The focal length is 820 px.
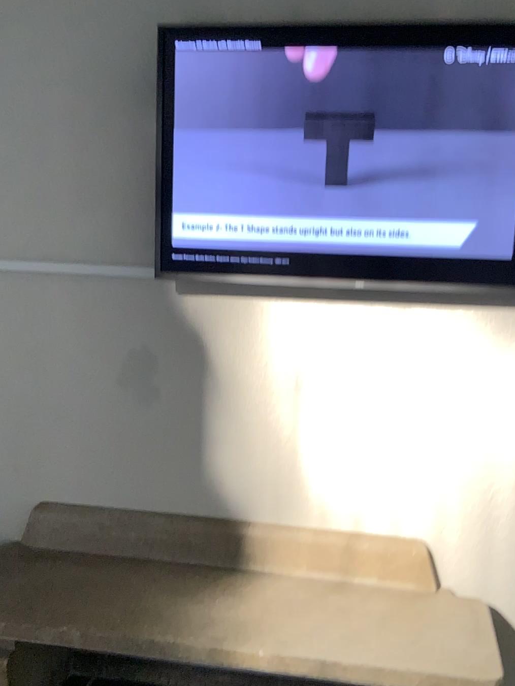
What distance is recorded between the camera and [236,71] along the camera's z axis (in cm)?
240

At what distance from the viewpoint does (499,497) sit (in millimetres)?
2499

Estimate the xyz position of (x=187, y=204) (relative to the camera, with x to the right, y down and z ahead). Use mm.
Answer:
(-212, -414, 2470)

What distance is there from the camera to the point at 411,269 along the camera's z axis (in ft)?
7.76

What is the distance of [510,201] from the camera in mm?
2300

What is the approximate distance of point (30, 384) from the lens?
8.95 ft

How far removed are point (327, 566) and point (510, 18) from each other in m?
1.70

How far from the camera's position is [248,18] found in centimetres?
244

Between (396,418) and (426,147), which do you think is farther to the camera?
(396,418)

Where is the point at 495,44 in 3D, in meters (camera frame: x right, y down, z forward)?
(0.65, -0.81, 2.27)

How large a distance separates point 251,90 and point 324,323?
0.72m

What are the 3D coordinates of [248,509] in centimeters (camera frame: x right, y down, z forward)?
(-3, 55, 266)

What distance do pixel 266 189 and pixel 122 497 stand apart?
113 centimetres

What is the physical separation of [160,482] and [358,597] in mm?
745

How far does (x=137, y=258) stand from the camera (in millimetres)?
2596

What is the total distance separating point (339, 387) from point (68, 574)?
3.38 feet

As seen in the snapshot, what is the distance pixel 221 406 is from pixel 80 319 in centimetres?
54

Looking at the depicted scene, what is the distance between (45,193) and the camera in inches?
104

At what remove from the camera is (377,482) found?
8.42 feet
